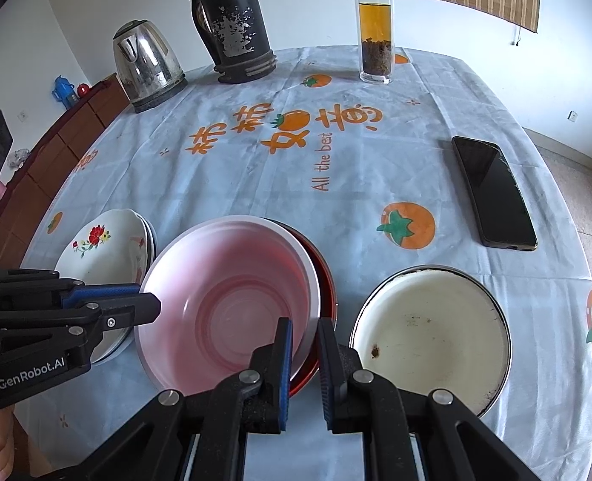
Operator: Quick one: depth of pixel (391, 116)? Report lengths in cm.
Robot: 32.2 cm
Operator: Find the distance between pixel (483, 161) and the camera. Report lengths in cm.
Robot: 24.6 cm
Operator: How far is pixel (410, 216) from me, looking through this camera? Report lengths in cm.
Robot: 23.1 cm
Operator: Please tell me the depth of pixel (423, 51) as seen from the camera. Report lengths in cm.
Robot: 50.0 cm
